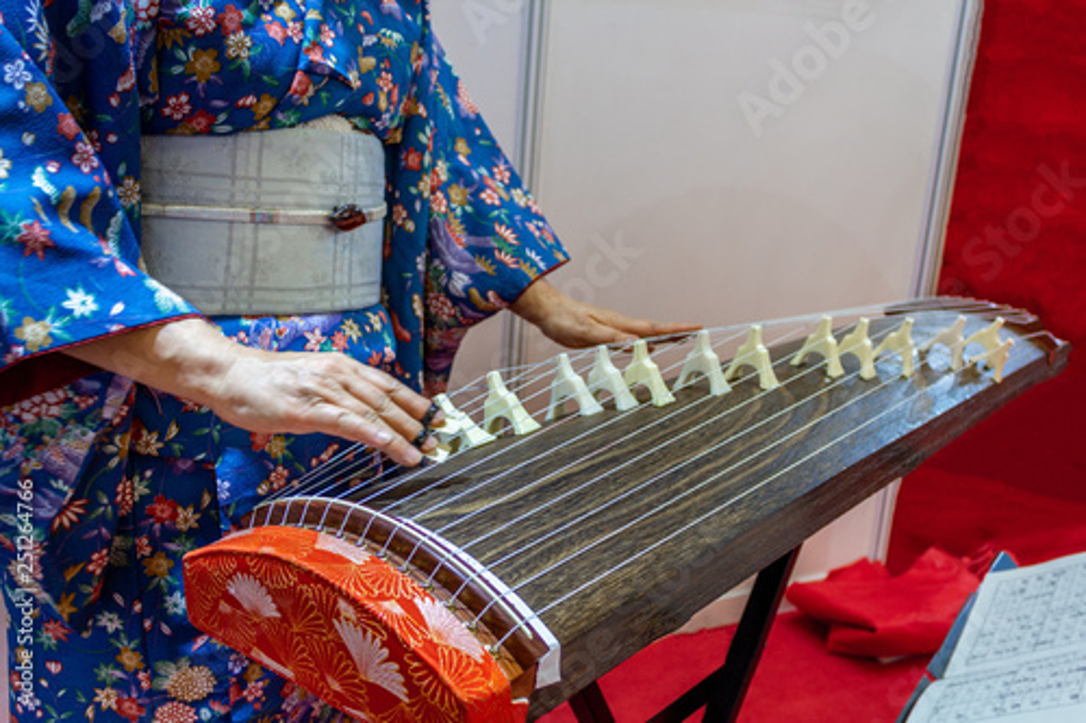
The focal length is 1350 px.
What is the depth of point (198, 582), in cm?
104.3
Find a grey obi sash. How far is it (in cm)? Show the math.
Location: (266, 220)
Edge pixels: (144, 213), (383, 226)
Span in pixels = √((383 − 144)² + (226 − 213)²) = 239 px
True span ≈ 22.8 cm
Distance from the camera = focal length × true span / span in pixels = 1350 × 22.8 / 239 = 128.8 cm
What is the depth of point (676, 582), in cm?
107.2
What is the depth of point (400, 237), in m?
1.512
